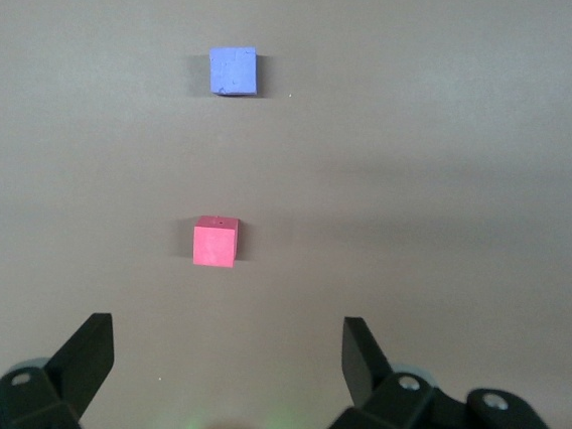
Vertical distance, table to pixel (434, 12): 0.0 in
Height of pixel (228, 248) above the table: 2.2 in
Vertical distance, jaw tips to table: 17.7 in
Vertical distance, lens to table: 23.6 in
